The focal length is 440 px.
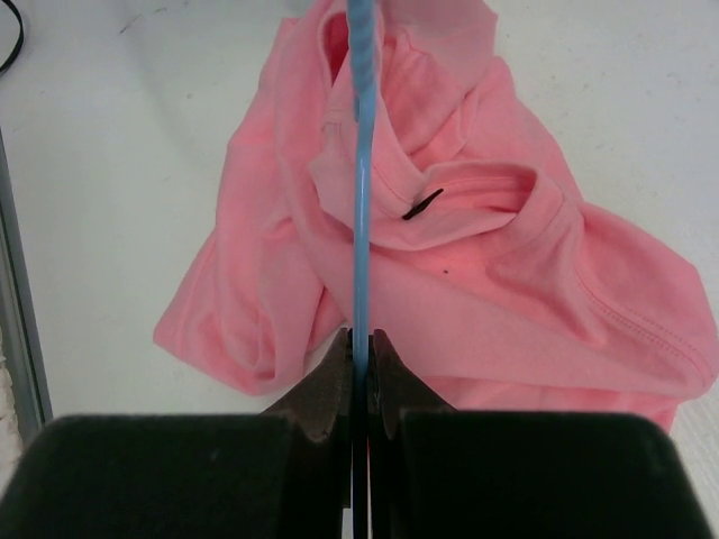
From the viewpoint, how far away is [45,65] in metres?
0.351

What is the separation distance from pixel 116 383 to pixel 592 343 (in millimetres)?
266

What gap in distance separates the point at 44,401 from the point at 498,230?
0.283 meters

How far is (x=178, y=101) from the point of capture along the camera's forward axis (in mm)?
322

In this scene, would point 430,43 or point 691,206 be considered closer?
point 430,43

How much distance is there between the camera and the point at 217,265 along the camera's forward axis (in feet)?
0.853

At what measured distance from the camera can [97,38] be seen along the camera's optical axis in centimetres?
35.3

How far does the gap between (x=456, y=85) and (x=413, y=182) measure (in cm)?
6.0

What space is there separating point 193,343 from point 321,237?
0.098 metres

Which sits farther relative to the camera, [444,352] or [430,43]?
[430,43]

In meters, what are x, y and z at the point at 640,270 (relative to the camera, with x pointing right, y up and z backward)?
(0.133, 0.001, -0.211)

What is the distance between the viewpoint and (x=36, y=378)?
27.1 centimetres

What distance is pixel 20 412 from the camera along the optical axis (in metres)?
0.263

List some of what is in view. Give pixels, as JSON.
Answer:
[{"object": "hanger", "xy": [363, 168]}]

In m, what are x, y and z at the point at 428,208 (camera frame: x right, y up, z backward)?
(0.031, 0.032, -0.217)

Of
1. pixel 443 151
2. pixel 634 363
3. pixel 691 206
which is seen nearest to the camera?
pixel 634 363

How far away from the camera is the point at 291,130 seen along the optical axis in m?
0.249

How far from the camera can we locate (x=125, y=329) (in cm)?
27.4
